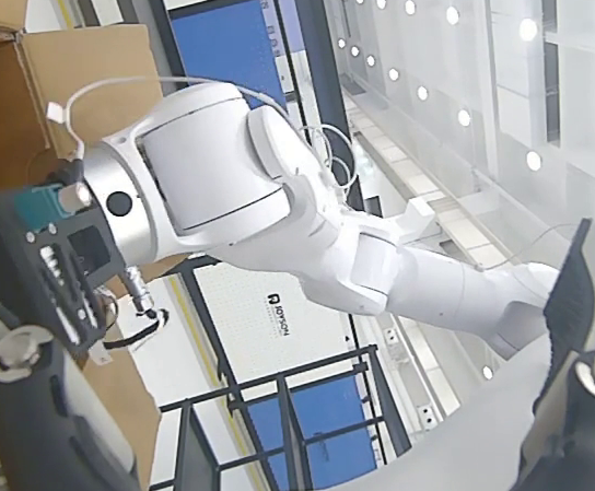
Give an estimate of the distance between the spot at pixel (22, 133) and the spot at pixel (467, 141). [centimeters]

794.8cm

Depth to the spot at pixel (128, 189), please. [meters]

0.288m

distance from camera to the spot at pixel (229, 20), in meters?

2.838m

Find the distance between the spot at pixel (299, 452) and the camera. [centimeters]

175.2cm

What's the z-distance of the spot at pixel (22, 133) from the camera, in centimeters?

40.4cm

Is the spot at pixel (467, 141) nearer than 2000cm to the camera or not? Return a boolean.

true

